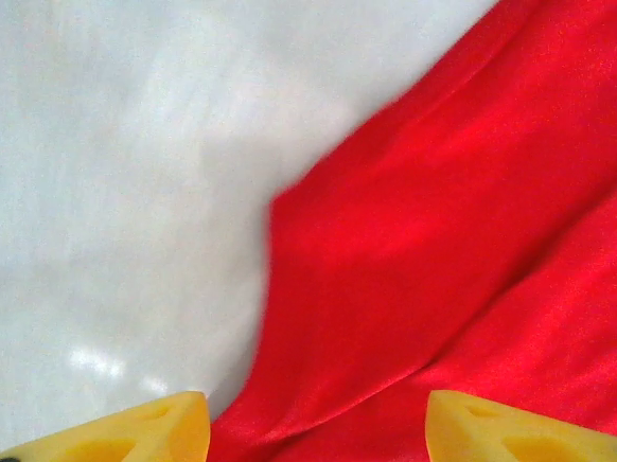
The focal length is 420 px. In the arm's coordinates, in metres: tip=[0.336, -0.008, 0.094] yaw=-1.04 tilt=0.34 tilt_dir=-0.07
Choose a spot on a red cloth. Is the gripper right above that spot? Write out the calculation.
Red cloth: at (470, 248)
Going straight down, the gripper lands at: (277, 307)
Error right in the image: about 0.082 m
Error up in the image: about 0.021 m
Image right, in the arm's axes = (cos(yaw), sin(yaw)) = (cos(-1.04), sin(-1.04)) = (0.506, -0.862)
Image up, in the arm's axes = (-sin(yaw), cos(yaw)) = (0.862, 0.506)
Move = error right * image right + error up * image up = 0.082 * (0.506, -0.862) + 0.021 * (0.862, 0.506) = (0.060, -0.060) m
New position = tip + move = (0.336, -0.008) + (0.060, -0.060) = (0.396, -0.068) m
Length of the move = sqrt(0.060^2 + (-0.060)^2) = 0.085 m
Lined up (within 0.02 m)? 0.085 >= 0.02, so no
